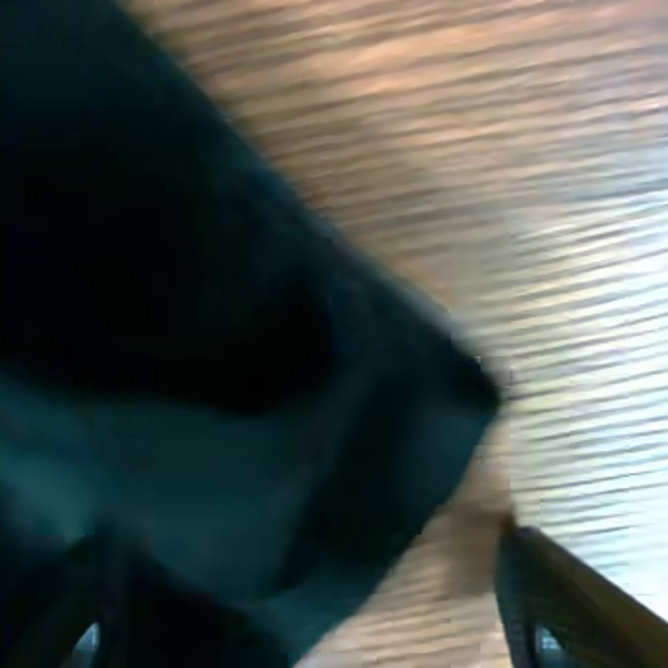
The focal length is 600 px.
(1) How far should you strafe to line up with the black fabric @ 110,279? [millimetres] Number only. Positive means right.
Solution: -33
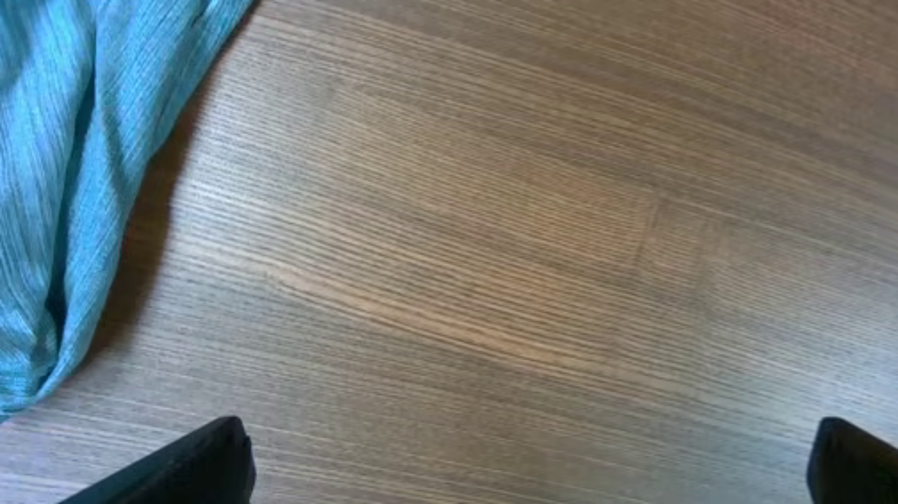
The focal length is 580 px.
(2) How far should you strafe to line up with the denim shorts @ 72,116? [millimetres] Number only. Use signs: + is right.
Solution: -179
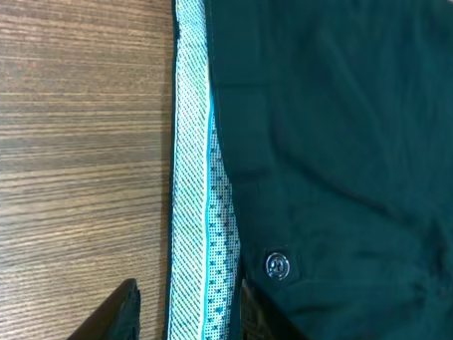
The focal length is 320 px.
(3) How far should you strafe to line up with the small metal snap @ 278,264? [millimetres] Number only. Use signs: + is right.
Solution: 49
